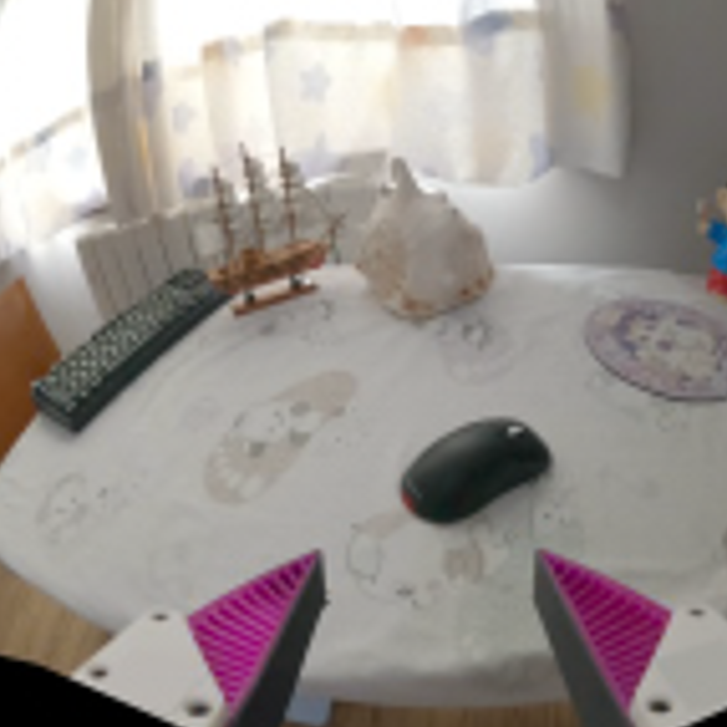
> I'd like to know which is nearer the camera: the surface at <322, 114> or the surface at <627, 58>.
surface at <627, 58>
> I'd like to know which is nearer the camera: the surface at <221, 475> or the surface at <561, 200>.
surface at <221, 475>
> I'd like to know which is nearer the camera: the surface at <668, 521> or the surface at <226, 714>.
surface at <226, 714>
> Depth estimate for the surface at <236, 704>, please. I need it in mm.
66
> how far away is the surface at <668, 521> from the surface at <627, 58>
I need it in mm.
750
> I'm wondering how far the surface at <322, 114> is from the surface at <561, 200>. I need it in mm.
511
